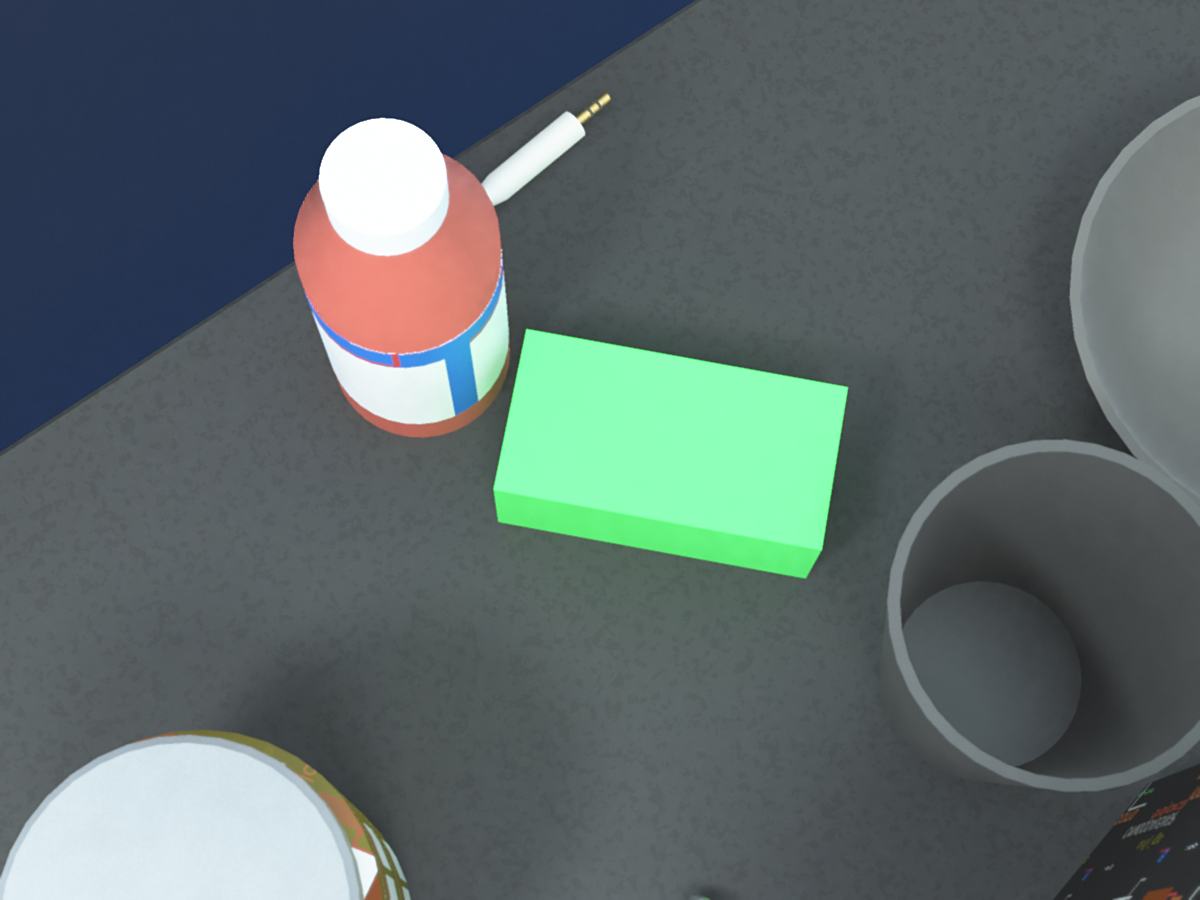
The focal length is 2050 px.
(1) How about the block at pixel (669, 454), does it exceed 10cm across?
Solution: nope
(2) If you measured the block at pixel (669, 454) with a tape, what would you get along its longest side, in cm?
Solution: 9.2cm
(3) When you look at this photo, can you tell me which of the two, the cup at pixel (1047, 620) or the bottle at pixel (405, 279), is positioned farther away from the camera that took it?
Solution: the cup
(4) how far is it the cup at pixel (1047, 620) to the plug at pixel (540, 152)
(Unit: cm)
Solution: 20.7cm
